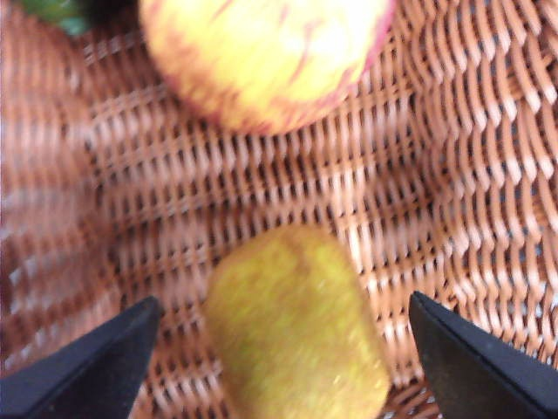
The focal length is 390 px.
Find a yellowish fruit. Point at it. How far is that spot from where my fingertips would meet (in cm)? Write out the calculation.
Where the fingertips would meet: at (288, 305), depth ≈ 12.3 cm
Yellowish fruit: at (296, 327), depth ≈ 11.1 cm
Forward = object depth - fingertip depth = 11.1 - 12.3 = -1.2 cm
Right of the fingertips ≈ 0.2 cm
Down from the fingertips ≈ 0.3 cm
Total distance = sqrt(forward^2 + right^2 + down^2) = sqrt((-1.2)^2 + 0.2^2 + 0.3^2) = 1.3 cm
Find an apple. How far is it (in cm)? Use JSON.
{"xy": [262, 57], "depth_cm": 9.6}
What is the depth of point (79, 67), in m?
0.150
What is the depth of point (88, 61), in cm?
15.2
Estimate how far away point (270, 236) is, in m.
0.125
